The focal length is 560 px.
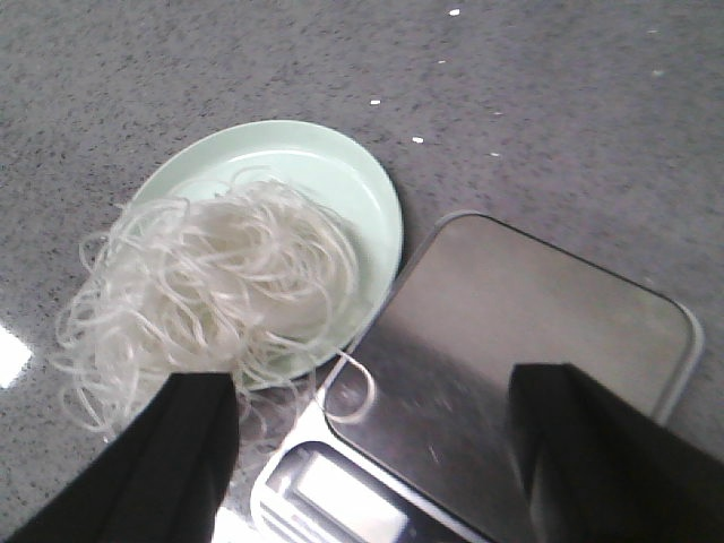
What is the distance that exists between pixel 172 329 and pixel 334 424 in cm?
9.1

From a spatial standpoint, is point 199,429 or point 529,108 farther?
point 529,108

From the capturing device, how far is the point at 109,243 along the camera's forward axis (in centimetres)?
34.0

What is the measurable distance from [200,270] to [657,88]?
0.312 meters

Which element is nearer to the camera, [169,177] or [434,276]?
[434,276]

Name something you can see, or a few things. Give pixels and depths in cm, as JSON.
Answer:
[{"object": "scale", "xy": [532, 327], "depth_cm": 27.5}, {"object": "plate", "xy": [362, 186], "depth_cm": 36.0}]

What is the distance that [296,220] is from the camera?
0.990 feet

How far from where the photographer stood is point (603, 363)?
0.864 feet

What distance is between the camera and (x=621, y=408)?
3.41 inches

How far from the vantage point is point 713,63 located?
14.57 inches

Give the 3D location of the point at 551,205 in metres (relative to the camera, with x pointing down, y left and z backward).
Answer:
(-0.033, -0.118, -0.343)

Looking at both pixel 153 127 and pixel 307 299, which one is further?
pixel 153 127

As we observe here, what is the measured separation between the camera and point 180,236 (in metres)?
0.278

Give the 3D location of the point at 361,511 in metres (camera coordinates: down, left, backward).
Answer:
(0.120, -0.001, -0.266)

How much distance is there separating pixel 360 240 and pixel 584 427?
26.4 centimetres

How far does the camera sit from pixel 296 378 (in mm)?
315

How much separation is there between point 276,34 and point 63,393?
302mm

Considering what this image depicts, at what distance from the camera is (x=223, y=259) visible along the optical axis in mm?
278
